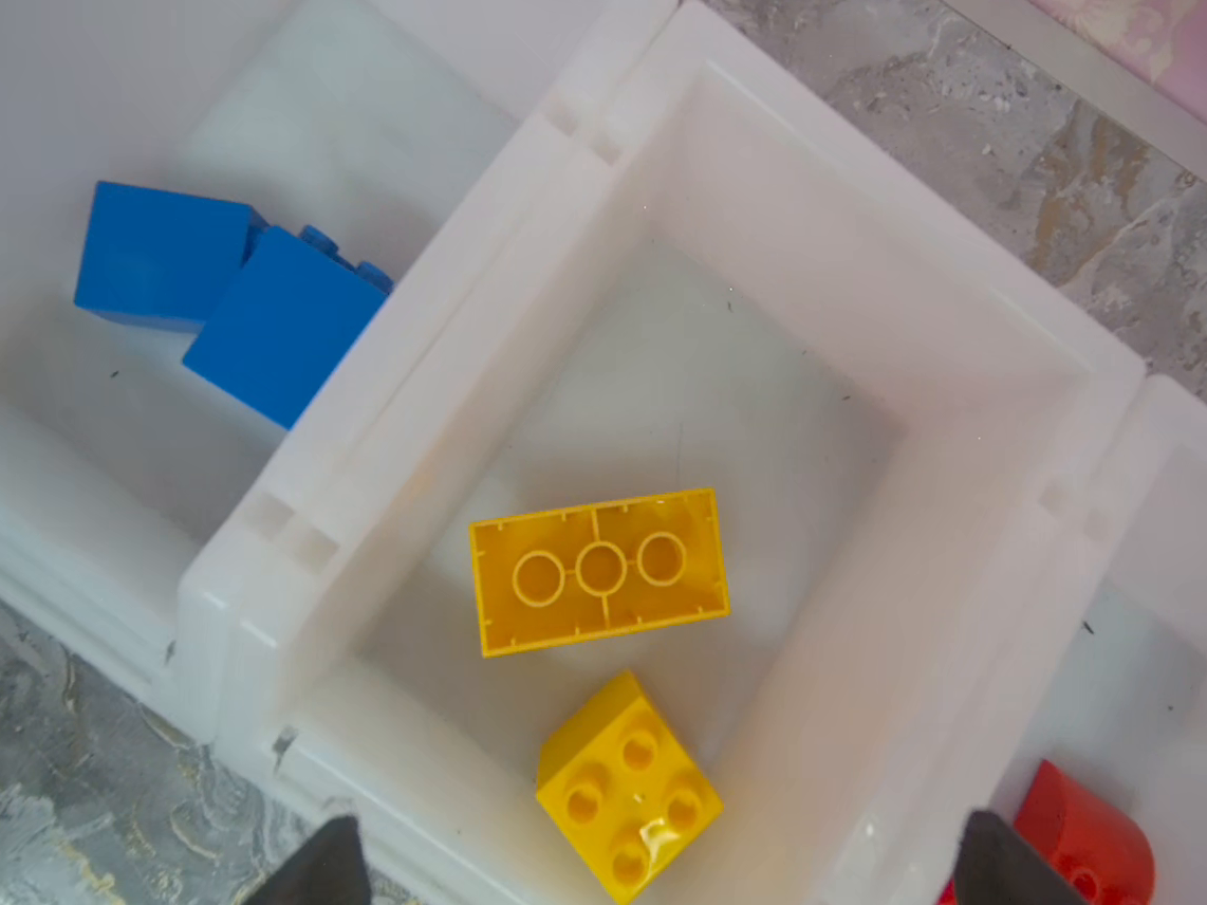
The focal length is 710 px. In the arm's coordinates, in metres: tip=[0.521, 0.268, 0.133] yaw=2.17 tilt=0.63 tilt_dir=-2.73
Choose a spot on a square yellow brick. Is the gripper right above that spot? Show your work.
Square yellow brick: pixel (630, 783)
Where the gripper would land: (606, 731)
Gap right in the picture ≈ 0.005 m
Gap up in the picture ≈ -0.011 m
Picture right, in the arm's axes = (cos(yaw), sin(yaw)) = (cos(2.17), sin(2.17)) = (-0.564, 0.826)
Picture up, in the arm's axes = (-sin(yaw), cos(yaw)) = (-0.826, -0.564)
Move = gap right * picture right + gap up * picture up = 0.005 * (-0.564, 0.826) + (-0.011) * (-0.826, -0.564) = (0.006, 0.010) m
Goal = tip + move = (0.521, 0.268) + (0.006, 0.010) = (0.527, 0.278) m
Length of the move = sqrt(0.006^2 + 0.010^2) = 0.012 m
Lined up (within 0.02 m)? 0.012 < 0.02, so yes
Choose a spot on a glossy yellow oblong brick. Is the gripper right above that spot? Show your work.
Glossy yellow oblong brick: pixel (600, 569)
Where the gripper would land: (606, 731)
Gap right in the picture ≈ -0.001 m
Gap up in the picture ≈ 0.034 m
Picture right, in the arm's axes = (cos(yaw), sin(yaw)) = (cos(2.17), sin(2.17)) = (-0.564, 0.826)
Picture up, in the arm's axes = (-sin(yaw), cos(yaw)) = (-0.826, -0.564)
Move = gap right * picture right + gap up * picture up = -0.001 * (-0.564, 0.826) + 0.034 * (-0.826, -0.564) = (-0.028, -0.020) m
Goal = tip + move = (0.521, 0.268) + (-0.028, -0.020) = (0.493, 0.248) m
Length of the move = sqrt((-0.028)^2 + (-0.020)^2) = 0.034 m
Lined up (within 0.02 m)? 0.034 >= 0.02, so no
